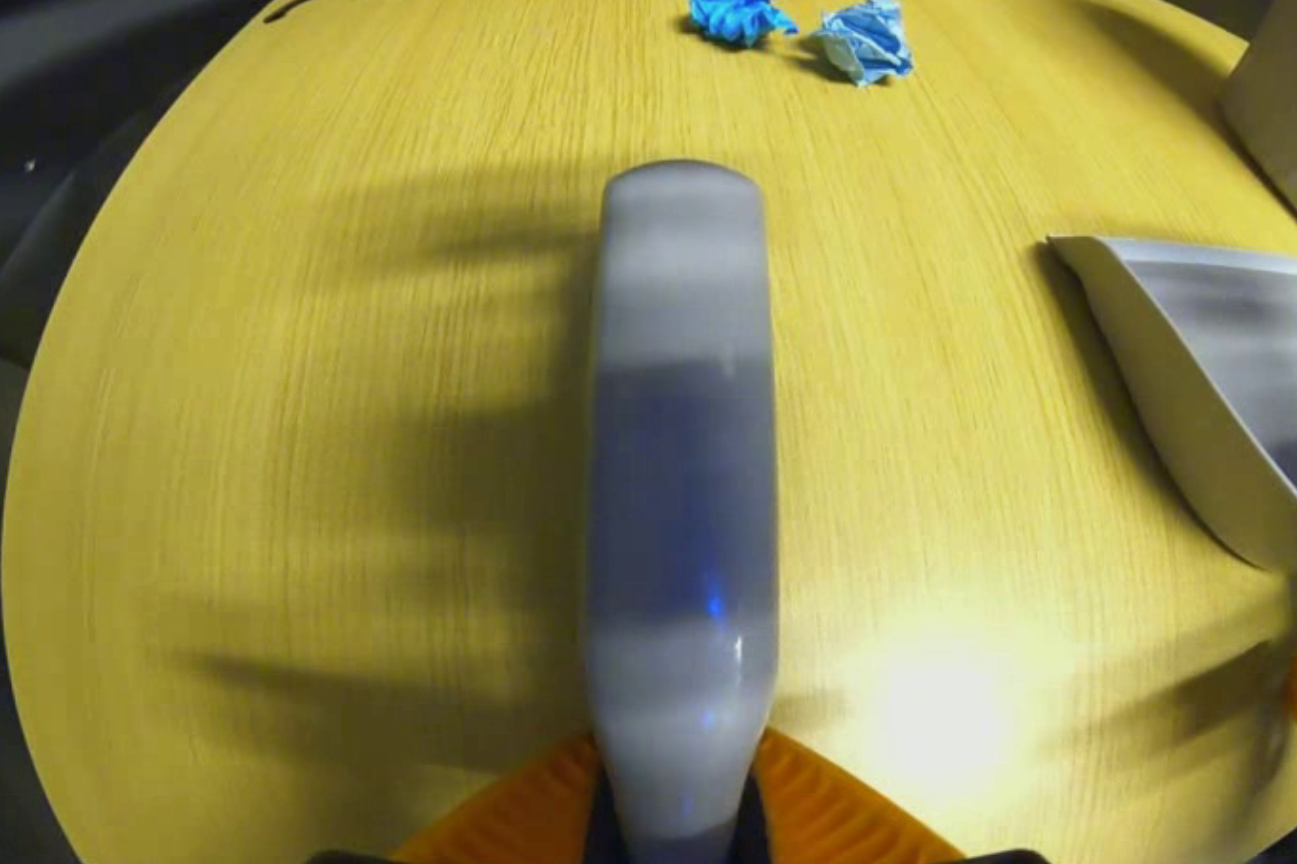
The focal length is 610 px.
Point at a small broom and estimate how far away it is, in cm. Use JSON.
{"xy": [681, 483], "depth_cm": 10.6}
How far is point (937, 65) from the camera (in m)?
0.212
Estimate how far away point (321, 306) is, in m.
0.179
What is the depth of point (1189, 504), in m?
0.154
